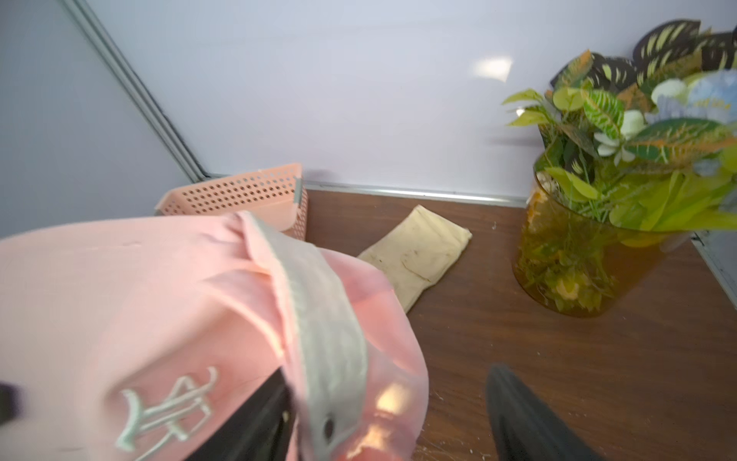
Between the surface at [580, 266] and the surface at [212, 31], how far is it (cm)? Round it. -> roughly 69 centimeters
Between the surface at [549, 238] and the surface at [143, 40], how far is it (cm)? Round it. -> roughly 80 centimeters
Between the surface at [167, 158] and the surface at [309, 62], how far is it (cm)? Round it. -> roughly 48 centimeters
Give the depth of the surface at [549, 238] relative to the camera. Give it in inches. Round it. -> That's 12 inches.
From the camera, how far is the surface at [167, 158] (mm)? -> Around 671 millimeters.
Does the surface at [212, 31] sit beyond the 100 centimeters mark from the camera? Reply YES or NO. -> NO
